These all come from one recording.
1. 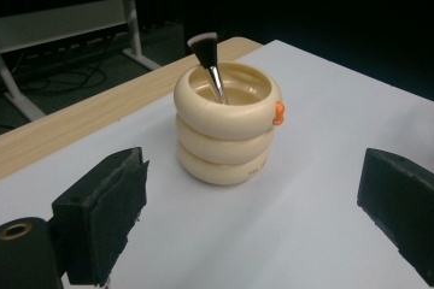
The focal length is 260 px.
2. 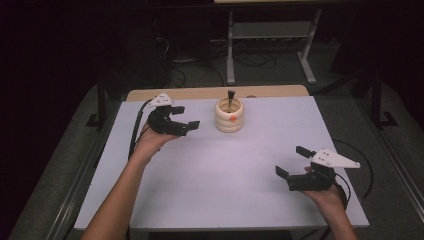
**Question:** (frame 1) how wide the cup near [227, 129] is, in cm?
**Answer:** Probably around 10 cm.

